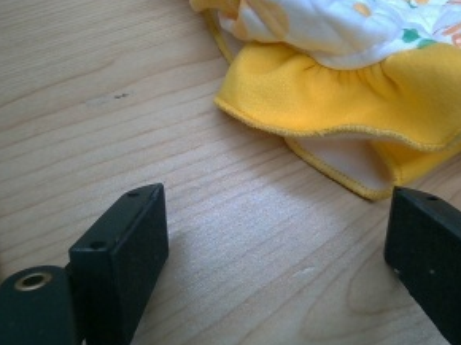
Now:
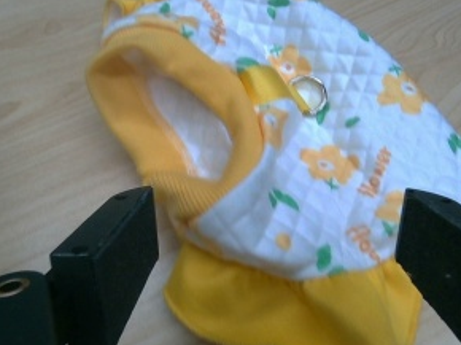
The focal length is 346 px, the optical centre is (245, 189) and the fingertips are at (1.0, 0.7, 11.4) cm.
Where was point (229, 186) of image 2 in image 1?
out of view
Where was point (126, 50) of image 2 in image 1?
out of view
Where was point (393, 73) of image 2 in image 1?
out of view
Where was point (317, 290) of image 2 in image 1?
[405, 59]
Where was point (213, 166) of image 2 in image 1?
out of view
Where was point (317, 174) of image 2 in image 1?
out of view
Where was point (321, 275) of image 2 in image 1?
[409, 47]
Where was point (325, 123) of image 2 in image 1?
out of view
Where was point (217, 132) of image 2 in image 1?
out of view
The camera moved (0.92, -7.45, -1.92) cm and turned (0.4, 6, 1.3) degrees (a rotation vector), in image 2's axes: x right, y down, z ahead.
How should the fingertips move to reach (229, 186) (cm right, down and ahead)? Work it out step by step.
In image 1: out of view, so can't triangulate
Depth ≈ 12.7 cm
Right of the camera = (x - centre x) · depth / focal length = (229 - 245) · 12.7 / 346 = -0.6 cm
Down from the camera = (y - centre y) · depth / focal length = (186 - 189) · 12.7 / 346 = -0.1 cm
Offset = (right, down, depth) - fingertips = (-0.6, -0.1, 12.7) - (1.0, 0.7, 11.4) = (-1.6, -0.8, 1.3) cm
Between the fingers? no
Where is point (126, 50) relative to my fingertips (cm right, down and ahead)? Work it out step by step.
In image 1: out of view, so can't triangulate
Depth ≈ 16.1 cm
Right of the camera = (x - centre x) · depth / focal length = (126 - 245) · 16.1 / 346 = -5.5 cm
Down from the camera = (y - centre y) · depth / focal length = (50 - 189) · 16.1 / 346 = -6.5 cm
Offset = (right, down, depth) - fingertips = (-5.5, -6.5, 16.1) - (1.0, 0.7, 11.4) = (-6.5, -7.2, 4.7) cm
Between the fingers? no
